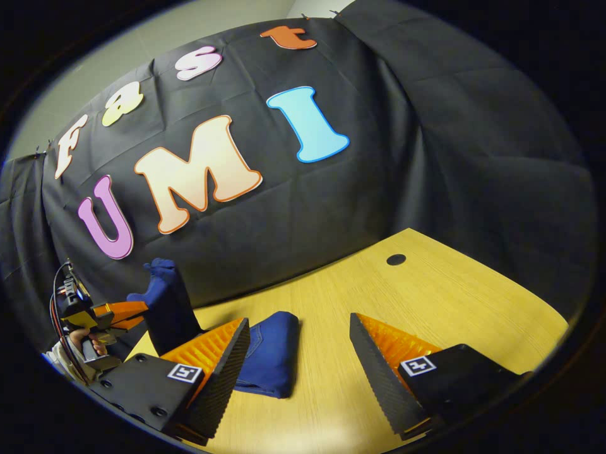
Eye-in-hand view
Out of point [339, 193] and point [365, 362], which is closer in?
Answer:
Point [365, 362].
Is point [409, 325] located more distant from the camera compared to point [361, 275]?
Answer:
No.
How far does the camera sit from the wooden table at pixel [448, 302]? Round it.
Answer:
31 cm.
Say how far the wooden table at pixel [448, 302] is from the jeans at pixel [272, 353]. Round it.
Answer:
37 cm.
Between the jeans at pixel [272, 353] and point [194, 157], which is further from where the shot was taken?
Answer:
Point [194, 157].
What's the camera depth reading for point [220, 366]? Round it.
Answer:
7 cm.
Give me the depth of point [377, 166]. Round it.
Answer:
60 cm.
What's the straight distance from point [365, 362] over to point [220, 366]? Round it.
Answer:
9 cm.
